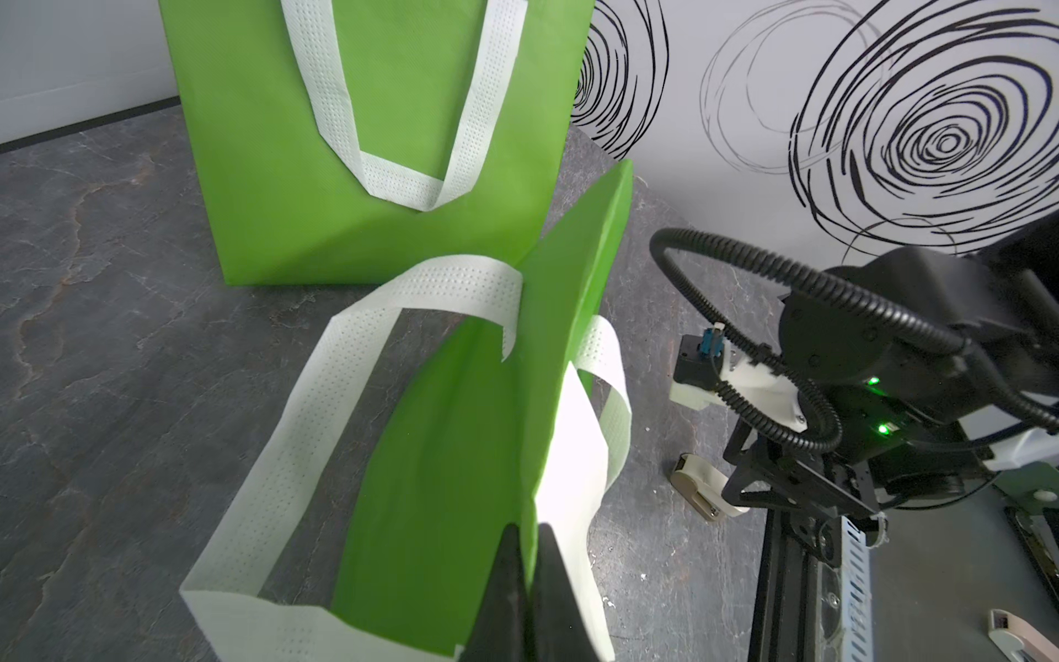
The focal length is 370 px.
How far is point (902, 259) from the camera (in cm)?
16.8
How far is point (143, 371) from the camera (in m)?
0.251
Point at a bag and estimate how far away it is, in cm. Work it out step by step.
Pixel: (454, 76)
Endpoints: (191, 142), (564, 142)
Apparent span = 564 - 191 = 373 px
Real span ~ 23.8 cm
Distance from the camera = focal length * real span / apparent span = 370 * 23.8 / 373 = 23.6 cm
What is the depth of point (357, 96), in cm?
22.9
